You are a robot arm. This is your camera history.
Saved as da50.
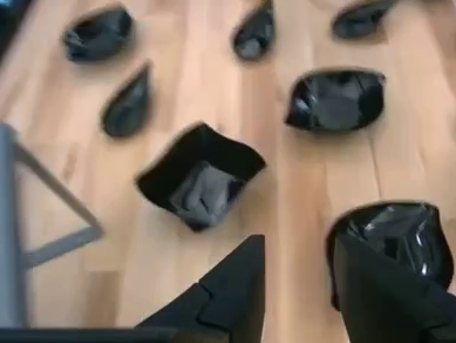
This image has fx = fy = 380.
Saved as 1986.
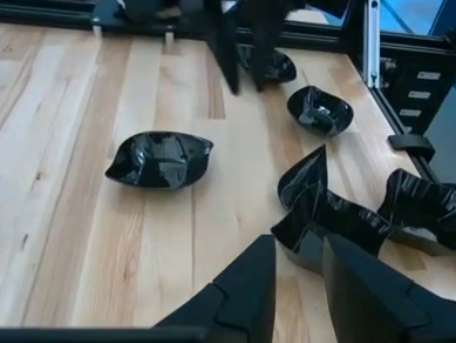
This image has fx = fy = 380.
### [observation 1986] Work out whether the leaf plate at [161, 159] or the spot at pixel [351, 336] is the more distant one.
The leaf plate at [161, 159].

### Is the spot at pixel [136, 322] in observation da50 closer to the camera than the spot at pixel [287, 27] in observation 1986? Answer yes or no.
Yes.

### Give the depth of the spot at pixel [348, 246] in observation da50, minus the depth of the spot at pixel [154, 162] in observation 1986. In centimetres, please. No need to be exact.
-28 centimetres.

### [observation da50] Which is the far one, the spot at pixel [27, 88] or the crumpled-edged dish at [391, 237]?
The spot at pixel [27, 88].

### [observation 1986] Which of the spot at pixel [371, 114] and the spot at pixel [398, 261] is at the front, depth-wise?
The spot at pixel [398, 261].

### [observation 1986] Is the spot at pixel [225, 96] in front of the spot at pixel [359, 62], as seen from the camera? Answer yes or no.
Yes.

